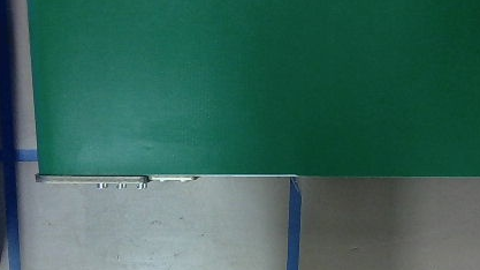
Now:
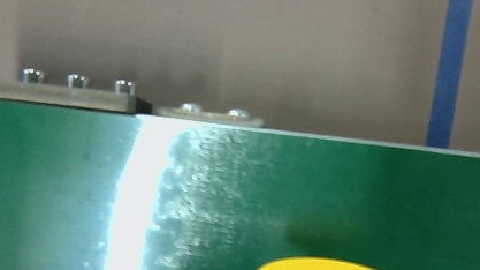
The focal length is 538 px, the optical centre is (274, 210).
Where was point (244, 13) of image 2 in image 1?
out of view
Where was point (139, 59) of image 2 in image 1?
out of view
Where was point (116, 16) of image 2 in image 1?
out of view
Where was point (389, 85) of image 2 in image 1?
out of view
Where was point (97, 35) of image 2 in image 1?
out of view
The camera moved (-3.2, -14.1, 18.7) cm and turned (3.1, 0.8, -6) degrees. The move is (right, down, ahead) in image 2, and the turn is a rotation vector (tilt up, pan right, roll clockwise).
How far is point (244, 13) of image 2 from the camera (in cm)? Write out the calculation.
Match in image 1: out of view, so can't triangulate
Depth by eye ≈ 23.2 cm
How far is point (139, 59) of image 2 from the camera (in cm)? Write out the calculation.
Match in image 1: out of view, so can't triangulate
Depth by eye ≈ 23.5 cm
